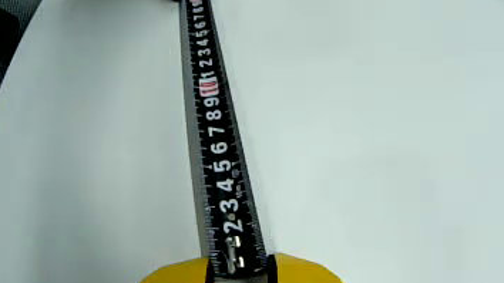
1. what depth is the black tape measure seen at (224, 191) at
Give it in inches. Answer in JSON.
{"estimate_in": 5.3}
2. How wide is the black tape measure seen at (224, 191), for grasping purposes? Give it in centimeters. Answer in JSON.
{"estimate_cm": 2.5}
